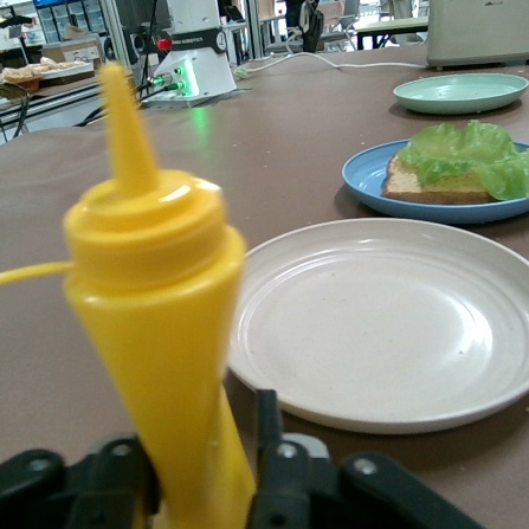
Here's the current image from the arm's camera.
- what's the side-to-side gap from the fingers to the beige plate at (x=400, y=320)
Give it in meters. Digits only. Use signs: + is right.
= 0.104
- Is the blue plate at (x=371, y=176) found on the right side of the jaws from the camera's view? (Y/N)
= Y
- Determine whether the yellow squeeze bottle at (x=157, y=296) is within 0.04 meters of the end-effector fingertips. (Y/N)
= N
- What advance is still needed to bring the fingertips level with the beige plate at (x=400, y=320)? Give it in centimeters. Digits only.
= 11.4
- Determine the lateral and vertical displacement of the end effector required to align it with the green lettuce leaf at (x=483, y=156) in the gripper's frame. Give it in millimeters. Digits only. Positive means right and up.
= [227, 114]
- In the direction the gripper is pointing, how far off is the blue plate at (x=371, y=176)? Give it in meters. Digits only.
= 0.326
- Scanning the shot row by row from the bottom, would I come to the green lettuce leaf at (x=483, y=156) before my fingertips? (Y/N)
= N
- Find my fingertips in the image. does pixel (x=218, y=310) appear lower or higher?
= higher
